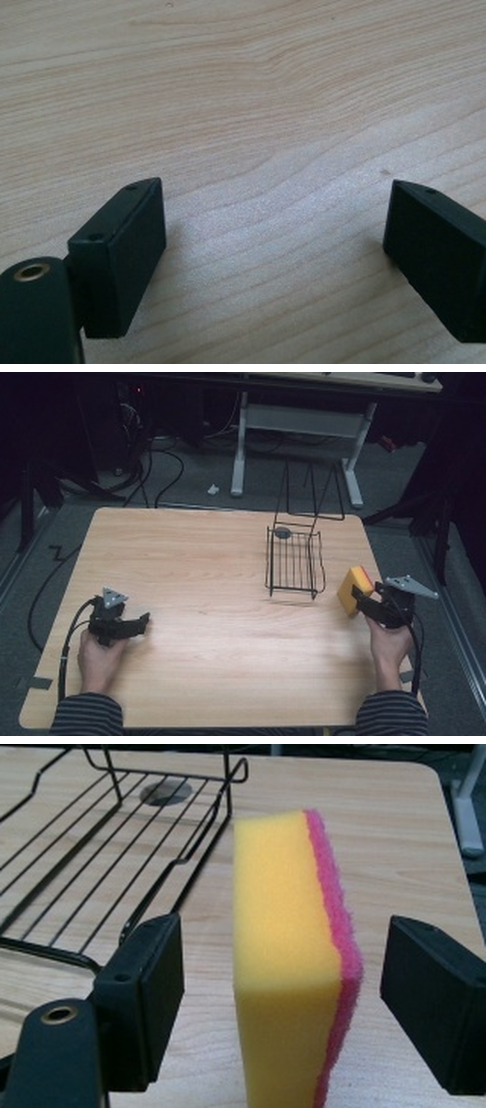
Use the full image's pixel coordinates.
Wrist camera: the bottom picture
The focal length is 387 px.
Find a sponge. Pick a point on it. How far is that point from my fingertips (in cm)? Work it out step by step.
Where the fingertips would meet: at (281, 952), depth ≈ 11.2 cm
Sponge: at (293, 965), depth ≈ 8.7 cm
Forward = object depth - fingertip depth = 8.7 - 11.2 = -2.5 cm
Right of the fingertips ≈ 0.1 cm
Down from the fingertips ≈ 0.1 cm
Straight-line distance = √(forward² + right² + down²) = √((-2.5)² + 0.1² + 0.1²) = 2.5 cm
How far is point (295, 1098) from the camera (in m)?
0.137
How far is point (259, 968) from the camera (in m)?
0.087
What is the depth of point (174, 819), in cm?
33.2
